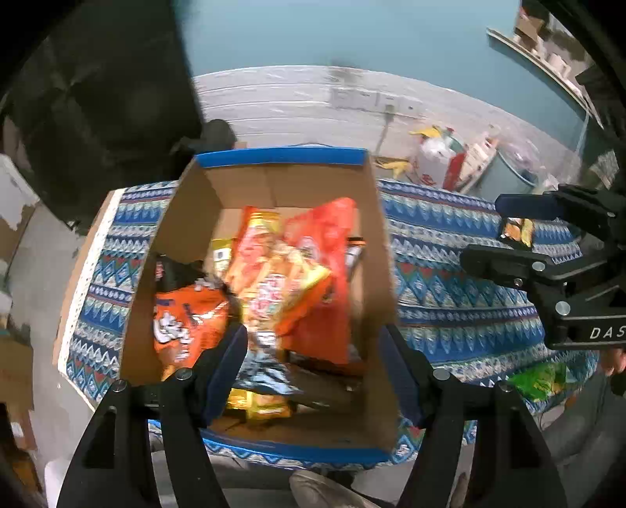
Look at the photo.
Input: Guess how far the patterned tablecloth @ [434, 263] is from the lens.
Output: 32.0cm.
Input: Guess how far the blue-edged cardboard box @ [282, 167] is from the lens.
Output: 29.1cm.
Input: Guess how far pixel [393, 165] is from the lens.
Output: 93.5cm.
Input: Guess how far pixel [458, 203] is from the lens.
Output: 36.4cm.
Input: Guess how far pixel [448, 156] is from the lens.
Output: 64.1cm.
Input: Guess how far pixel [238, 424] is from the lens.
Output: 18.6cm.
